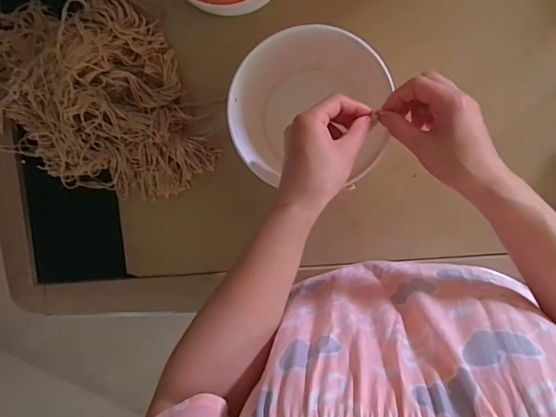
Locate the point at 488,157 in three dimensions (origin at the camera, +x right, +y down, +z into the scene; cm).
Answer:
(17.4, -4.3, 35.8)

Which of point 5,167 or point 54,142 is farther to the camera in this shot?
point 5,167

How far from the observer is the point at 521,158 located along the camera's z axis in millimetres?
531

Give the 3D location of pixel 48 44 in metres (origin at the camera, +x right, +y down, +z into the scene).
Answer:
(-0.278, -0.200, 0.522)

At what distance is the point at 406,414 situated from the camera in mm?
272

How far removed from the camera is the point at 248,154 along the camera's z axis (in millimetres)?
448

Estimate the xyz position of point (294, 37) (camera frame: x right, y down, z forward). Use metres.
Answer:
(0.016, -0.169, 0.422)

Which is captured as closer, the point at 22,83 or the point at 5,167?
the point at 22,83

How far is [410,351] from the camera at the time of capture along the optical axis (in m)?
0.340

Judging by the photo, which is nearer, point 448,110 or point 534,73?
point 448,110

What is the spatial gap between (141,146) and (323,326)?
334mm

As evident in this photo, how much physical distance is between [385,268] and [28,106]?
0.478 metres

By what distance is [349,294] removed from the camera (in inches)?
17.12

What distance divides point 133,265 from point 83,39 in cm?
29.7

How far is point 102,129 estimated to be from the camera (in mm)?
537

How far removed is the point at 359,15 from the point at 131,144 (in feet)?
1.099

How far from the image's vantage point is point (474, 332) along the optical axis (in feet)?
1.093

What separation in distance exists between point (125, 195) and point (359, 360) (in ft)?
1.307

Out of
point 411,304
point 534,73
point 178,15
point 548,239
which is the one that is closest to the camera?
point 548,239

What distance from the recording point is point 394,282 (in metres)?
0.451

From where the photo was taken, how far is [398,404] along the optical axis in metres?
0.281

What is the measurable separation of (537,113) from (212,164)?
15.99 inches

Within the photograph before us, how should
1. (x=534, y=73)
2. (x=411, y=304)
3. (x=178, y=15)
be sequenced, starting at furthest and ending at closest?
(x=178, y=15) > (x=534, y=73) > (x=411, y=304)
